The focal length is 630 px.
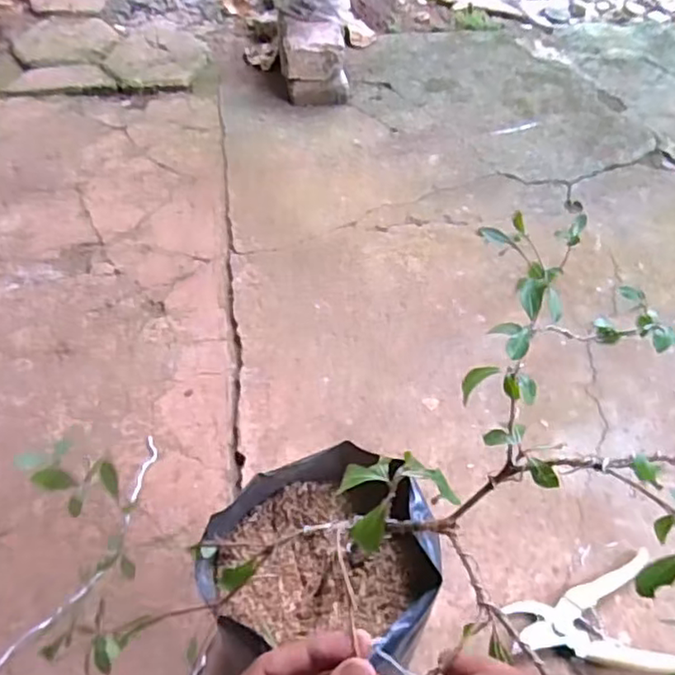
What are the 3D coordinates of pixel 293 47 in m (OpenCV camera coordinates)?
(-0.077, -0.508, 1.097)

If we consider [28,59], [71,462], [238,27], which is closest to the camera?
[71,462]

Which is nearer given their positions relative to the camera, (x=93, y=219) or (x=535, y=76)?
(x=93, y=219)

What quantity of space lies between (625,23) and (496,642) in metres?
1.61

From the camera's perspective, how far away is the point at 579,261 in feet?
2.86

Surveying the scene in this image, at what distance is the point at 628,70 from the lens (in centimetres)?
128.6

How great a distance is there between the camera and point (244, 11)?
1.45 meters

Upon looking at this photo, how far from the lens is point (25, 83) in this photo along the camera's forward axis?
3.841ft

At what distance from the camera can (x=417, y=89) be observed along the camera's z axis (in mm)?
1210

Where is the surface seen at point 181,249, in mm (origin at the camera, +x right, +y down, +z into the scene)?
(-216, -122, 868)

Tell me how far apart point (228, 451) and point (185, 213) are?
417mm

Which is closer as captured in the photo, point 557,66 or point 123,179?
point 123,179

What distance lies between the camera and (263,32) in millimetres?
1352

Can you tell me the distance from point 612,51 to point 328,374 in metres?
1.09

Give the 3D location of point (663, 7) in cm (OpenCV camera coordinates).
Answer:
(81.1, -81.9, 155.5)

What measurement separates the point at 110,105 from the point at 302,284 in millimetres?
587

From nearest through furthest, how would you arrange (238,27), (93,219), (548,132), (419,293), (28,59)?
(419,293) < (93,219) < (548,132) < (28,59) < (238,27)

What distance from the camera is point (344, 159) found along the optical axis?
1.03 m

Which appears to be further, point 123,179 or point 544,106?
point 544,106

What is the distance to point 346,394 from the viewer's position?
2.322 feet

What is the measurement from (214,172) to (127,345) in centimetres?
36.6

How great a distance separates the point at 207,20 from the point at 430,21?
1.686ft

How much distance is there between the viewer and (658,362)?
2.486 feet
